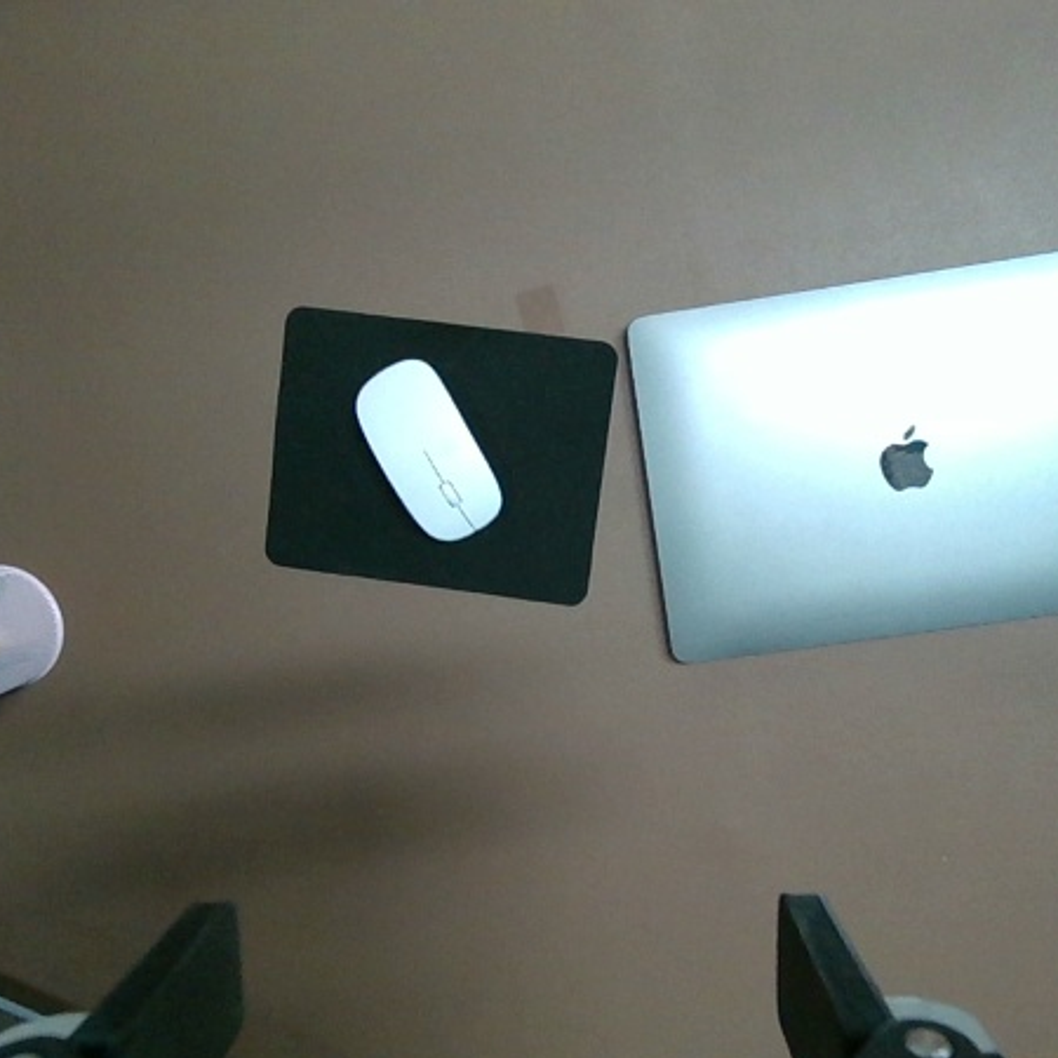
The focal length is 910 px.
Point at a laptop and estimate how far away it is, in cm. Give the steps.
Pixel: (922, 452)
Endpoints: (886, 282), (934, 629)
Size in the image = sqrt((934 - 886)^2 + (629 - 282)^2) = 350 px
True size ≈ 20.8 cm
Depth = focal length * true size / size in the image = 910 * 20.8 / 350 = 54.1 cm
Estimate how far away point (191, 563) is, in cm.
58.2
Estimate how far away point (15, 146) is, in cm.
55.9
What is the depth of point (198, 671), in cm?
59.0
